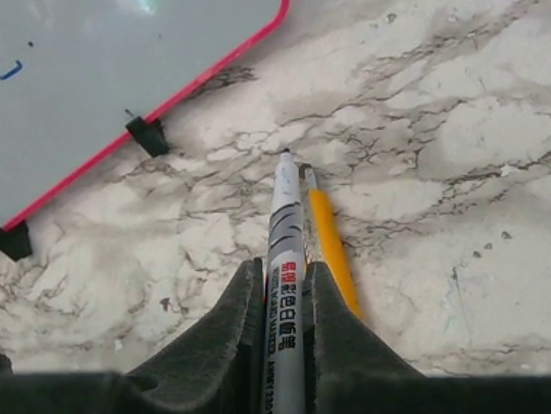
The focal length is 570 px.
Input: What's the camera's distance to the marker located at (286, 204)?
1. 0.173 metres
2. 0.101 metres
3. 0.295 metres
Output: 1
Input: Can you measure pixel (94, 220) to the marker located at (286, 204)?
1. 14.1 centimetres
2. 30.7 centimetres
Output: 2
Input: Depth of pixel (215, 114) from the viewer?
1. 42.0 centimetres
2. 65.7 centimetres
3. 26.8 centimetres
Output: 1
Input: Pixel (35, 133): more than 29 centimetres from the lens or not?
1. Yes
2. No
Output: 1
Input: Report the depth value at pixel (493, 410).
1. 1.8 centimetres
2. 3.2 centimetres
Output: 2
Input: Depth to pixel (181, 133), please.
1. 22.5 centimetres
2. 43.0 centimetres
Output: 2
